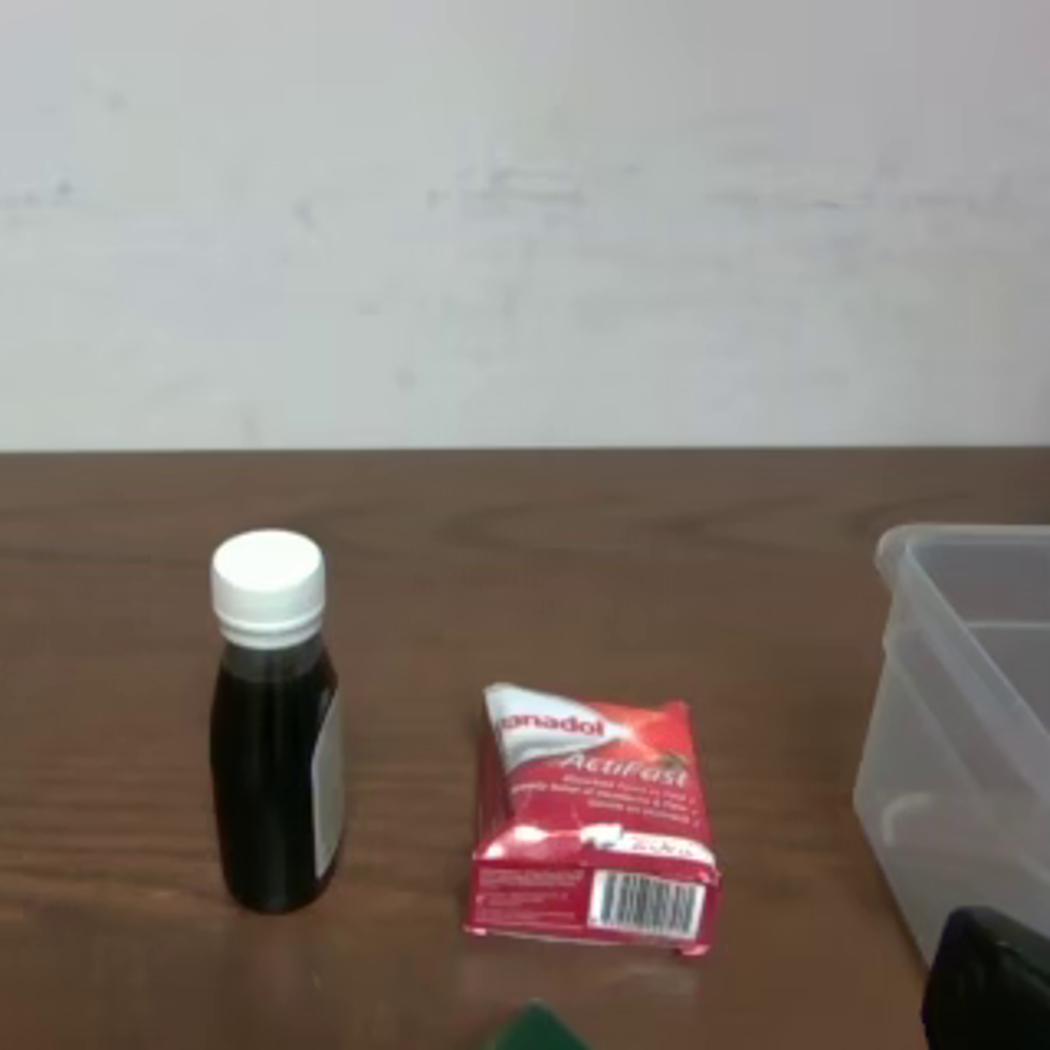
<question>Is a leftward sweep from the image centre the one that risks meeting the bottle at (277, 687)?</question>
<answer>yes</answer>
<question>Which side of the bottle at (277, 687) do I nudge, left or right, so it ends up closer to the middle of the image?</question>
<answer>left</answer>
